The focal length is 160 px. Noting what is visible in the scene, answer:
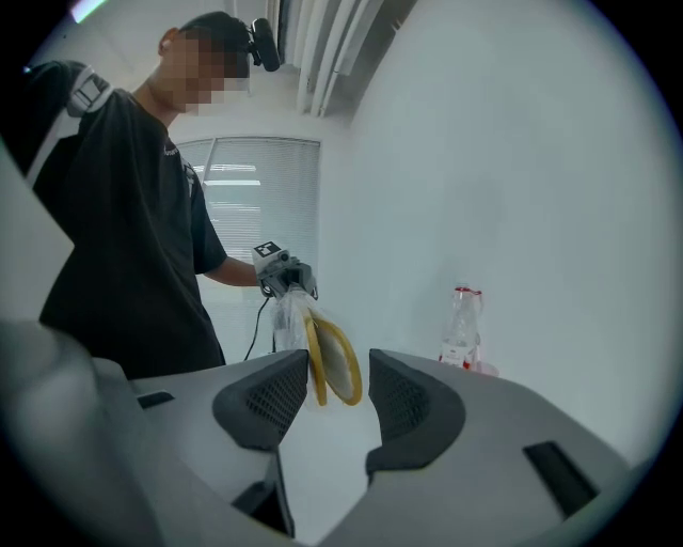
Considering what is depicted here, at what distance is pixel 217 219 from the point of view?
1.209 metres

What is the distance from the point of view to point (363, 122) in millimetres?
1034

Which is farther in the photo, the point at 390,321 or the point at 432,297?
the point at 390,321

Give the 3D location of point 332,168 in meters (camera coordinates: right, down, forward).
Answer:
(-0.077, -0.964, 1.383)

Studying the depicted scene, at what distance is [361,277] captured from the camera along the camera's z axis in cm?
101.2

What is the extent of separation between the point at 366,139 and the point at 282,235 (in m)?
1.019

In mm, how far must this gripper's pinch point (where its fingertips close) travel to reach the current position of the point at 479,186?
507

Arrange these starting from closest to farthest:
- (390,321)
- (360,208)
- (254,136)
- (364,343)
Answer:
(390,321) → (364,343) → (360,208) → (254,136)

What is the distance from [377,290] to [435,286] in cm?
37.1

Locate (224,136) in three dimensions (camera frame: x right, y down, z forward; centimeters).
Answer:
(-114.9, -132.7, 111.4)

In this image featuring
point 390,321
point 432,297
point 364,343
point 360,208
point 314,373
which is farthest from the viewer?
point 360,208

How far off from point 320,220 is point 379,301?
90.9 centimetres

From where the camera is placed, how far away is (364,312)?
940 millimetres

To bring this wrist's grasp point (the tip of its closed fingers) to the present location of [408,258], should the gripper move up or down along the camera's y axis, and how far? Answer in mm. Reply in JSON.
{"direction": "up", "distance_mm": 101}

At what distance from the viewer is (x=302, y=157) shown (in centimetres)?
133.5

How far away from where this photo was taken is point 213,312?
1.168 m

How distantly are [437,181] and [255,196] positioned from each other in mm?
1403

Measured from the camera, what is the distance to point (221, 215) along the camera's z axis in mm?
1215

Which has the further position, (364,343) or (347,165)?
(347,165)

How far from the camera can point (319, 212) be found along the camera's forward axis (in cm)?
137.4

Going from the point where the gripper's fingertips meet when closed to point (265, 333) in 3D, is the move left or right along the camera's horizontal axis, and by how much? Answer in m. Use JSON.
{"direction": "left", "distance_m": 0.637}

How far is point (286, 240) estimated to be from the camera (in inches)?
52.89

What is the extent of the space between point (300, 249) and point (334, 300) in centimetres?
53.6

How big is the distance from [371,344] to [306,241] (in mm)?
970

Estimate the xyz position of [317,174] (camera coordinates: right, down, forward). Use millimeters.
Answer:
(-214, -888, 1371)

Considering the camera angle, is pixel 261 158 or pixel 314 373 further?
pixel 261 158

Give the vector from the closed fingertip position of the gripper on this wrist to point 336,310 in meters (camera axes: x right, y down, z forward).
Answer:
(-0.026, 0.297, 1.269)
